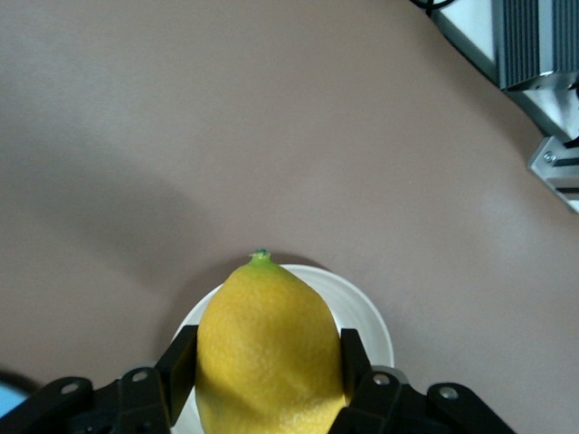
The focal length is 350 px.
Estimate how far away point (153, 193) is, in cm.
28.8
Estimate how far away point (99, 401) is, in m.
0.107
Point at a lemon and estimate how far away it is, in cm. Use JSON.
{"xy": [268, 377], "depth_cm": 12.6}
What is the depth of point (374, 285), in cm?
33.0
